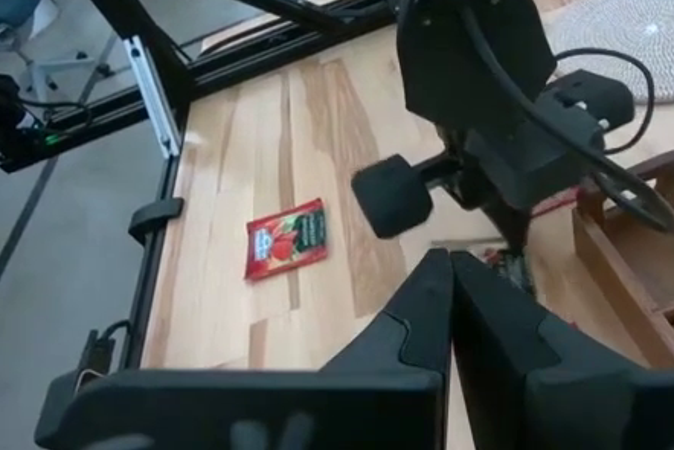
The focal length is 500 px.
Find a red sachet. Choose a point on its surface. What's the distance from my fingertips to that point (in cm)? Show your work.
Where the fingertips would meet: pixel (449, 266), depth ~ 10.9 cm
Red sachet: pixel (285, 234), depth ~ 43.8 cm
Forward = object depth - fingertip depth = 43.8 - 10.9 = 32.9 cm
Right of the fingertips ~ -11.3 cm
Down from the fingertips ~ 2.7 cm
Straight-line distance = sqrt(forward**2 + right**2 + down**2) = sqrt(32.9**2 + (-11.3)**2 + 2.7**2) = 34.9 cm
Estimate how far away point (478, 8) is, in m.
0.197
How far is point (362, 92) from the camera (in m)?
0.564
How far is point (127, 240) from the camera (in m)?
1.878
